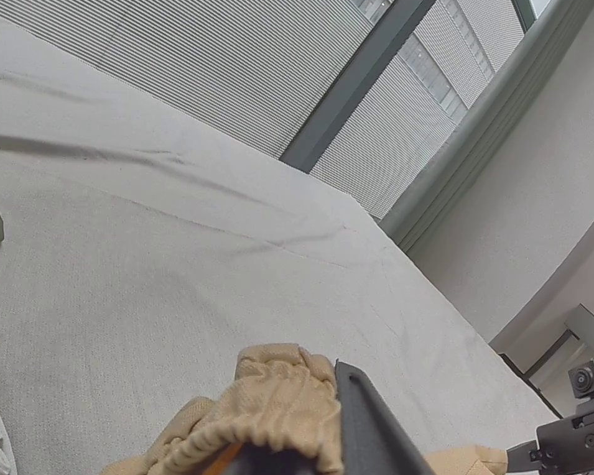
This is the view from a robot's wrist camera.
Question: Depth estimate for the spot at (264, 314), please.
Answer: 44.9 centimetres.

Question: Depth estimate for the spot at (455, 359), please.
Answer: 70.8 centimetres.

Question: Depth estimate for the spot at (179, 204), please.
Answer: 53.4 centimetres.

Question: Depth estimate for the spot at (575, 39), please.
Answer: 145.1 centimetres.

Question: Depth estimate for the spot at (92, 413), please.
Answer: 21.4 centimetres.

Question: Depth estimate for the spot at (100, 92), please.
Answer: 67.5 centimetres.

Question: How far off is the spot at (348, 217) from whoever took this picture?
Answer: 120.4 centimetres.

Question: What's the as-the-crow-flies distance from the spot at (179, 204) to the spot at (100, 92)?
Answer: 43.2 centimetres.

